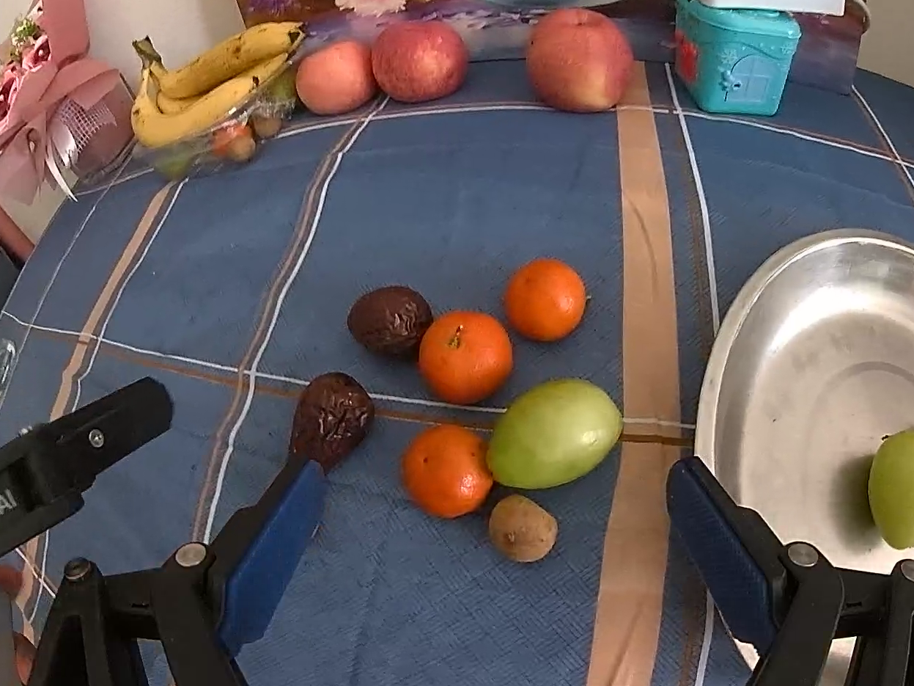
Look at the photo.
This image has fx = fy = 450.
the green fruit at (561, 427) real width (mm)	49
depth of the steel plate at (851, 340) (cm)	17.2
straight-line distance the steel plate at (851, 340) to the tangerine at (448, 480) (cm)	20.1
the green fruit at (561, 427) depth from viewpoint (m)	0.150
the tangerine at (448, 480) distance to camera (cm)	15.4
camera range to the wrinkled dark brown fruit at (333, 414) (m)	0.174
